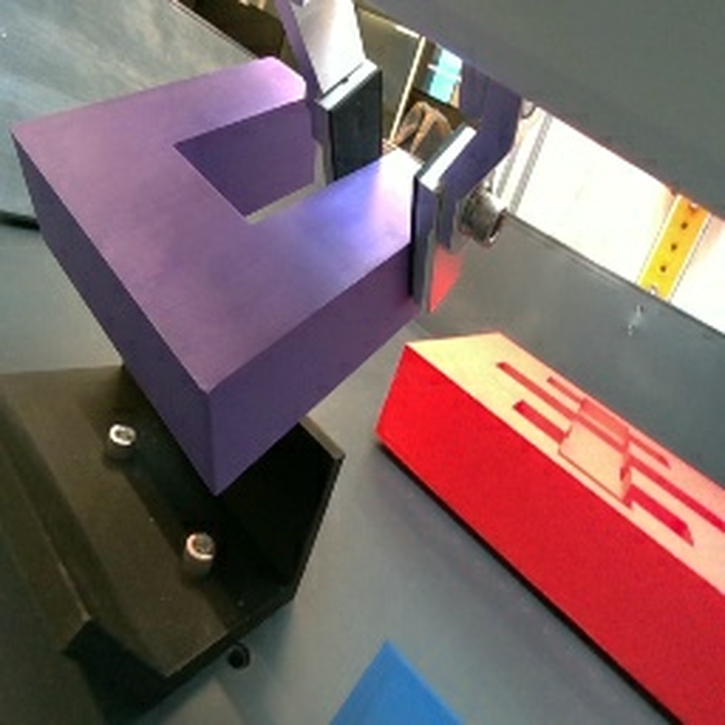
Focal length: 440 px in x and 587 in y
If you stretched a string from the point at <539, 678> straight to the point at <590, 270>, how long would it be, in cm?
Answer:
39.0 cm
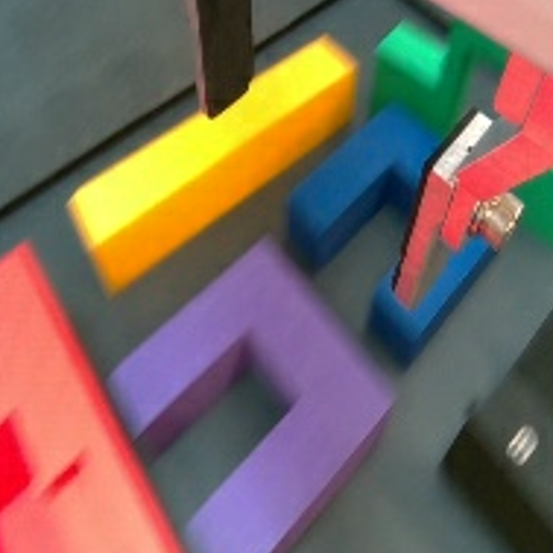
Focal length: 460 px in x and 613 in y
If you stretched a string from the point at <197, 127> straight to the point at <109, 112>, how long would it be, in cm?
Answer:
8.3 cm
